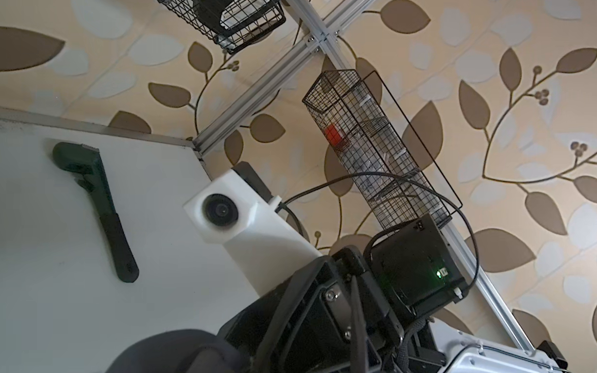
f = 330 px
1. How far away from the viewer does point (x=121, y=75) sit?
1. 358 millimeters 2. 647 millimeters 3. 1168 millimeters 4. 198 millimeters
2
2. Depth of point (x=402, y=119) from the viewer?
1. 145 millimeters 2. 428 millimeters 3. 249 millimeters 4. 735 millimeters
4
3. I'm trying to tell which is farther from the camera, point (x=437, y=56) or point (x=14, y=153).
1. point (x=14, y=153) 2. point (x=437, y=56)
2
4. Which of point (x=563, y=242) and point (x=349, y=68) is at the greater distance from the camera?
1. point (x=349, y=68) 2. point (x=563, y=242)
1
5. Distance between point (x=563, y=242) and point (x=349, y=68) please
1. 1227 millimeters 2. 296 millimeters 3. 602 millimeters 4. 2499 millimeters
3
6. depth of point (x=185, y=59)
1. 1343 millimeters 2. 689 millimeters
2
